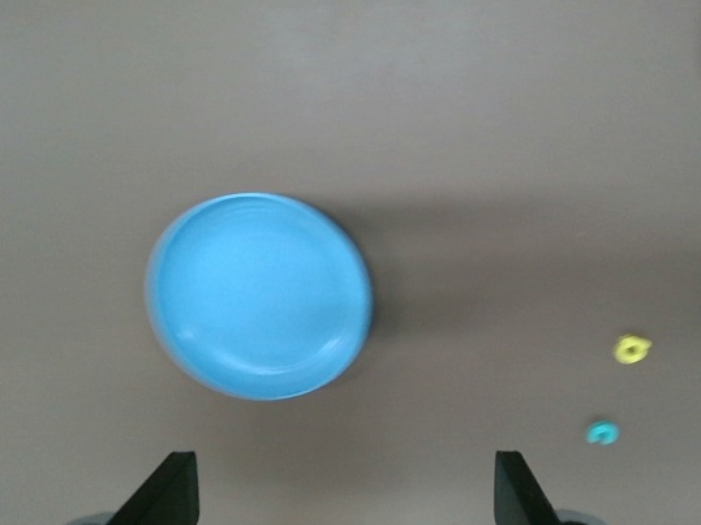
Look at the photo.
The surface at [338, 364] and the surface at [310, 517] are 20 cm apart.
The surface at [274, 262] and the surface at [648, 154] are 34 cm apart.
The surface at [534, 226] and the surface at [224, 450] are 39 cm apart.
